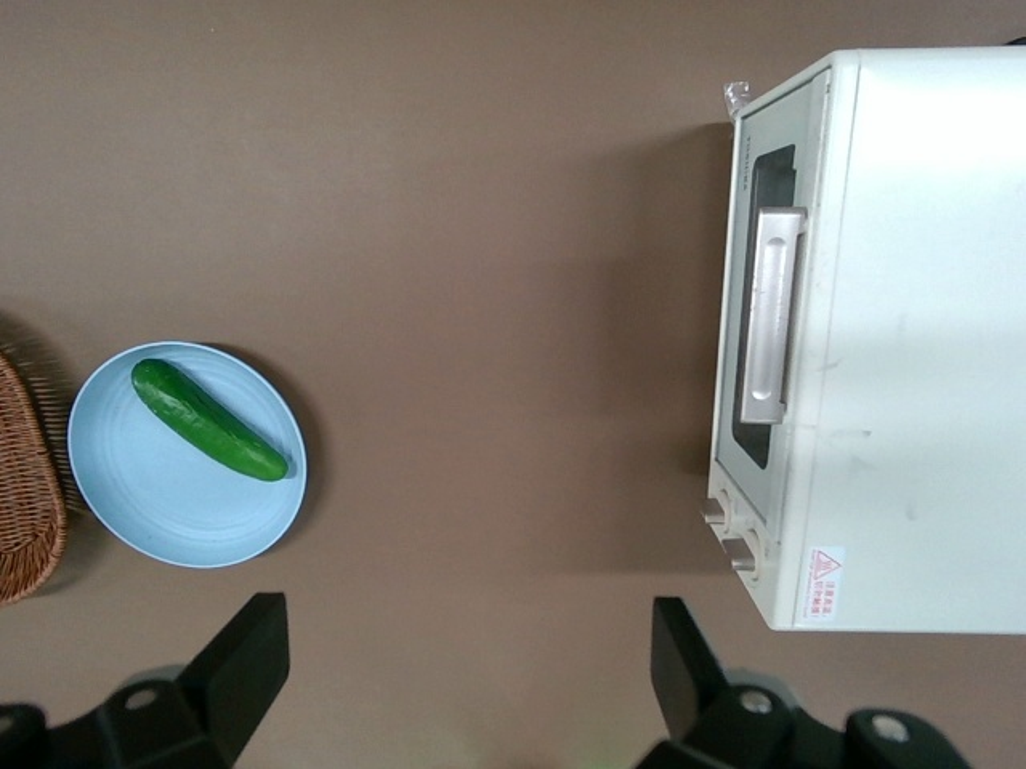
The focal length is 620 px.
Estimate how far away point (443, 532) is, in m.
0.619
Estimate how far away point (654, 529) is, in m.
0.620
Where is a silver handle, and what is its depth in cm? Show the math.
Pixel: (778, 225)
Endpoints: (759, 424), (782, 209)
Size in the image = √((782 - 759)² + (424 - 209)²) = 216 px
Real size ≈ 13.2 cm
Distance = focal length × real size / size in the image = 620 × 13.2 / 216 = 37.9 cm
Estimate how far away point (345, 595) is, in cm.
63.6
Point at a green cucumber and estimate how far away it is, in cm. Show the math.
Pixel: (169, 393)
Endpoints: (135, 365), (271, 479)
Size in the image = √((271 - 135)² + (479 - 365)²) = 177 px
Real size ≈ 15.7 cm
Distance = focal length × real size / size in the image = 620 × 15.7 / 177 = 55.0 cm
